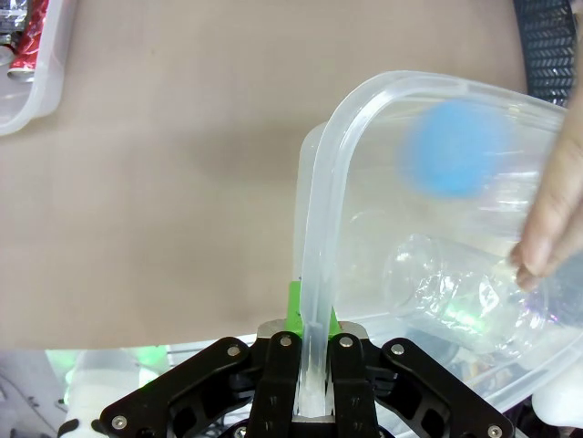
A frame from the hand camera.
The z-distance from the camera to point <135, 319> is 36.0 cm.
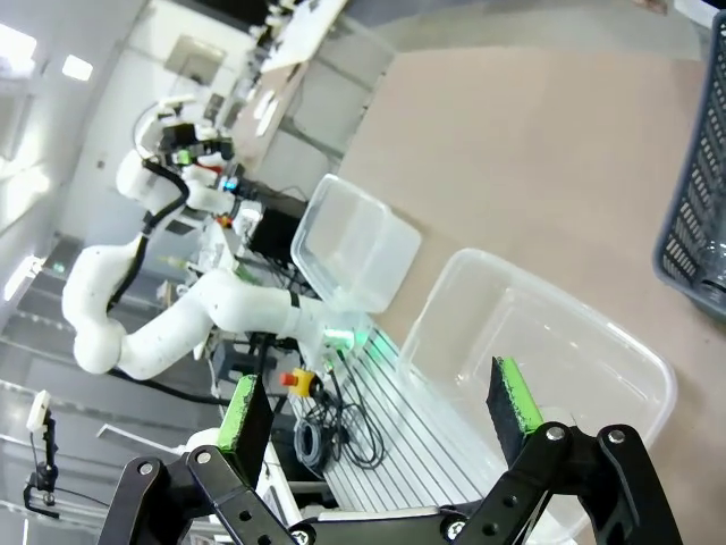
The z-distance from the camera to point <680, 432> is 30.6 cm.
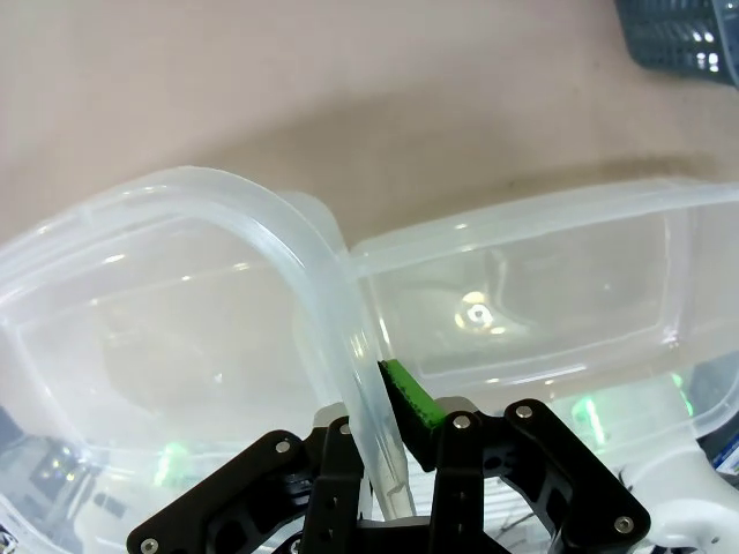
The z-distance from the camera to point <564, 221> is 28.4 cm.
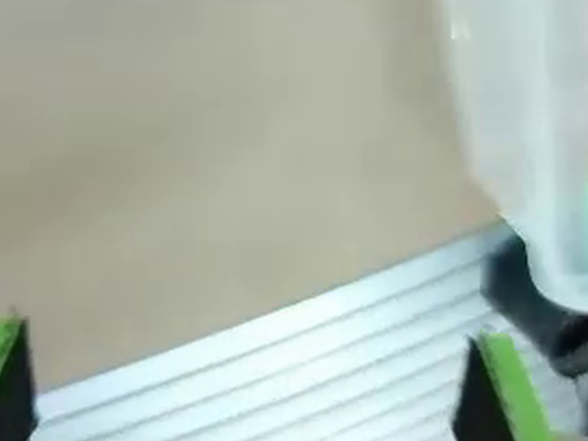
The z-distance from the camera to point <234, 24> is 32.2 cm.
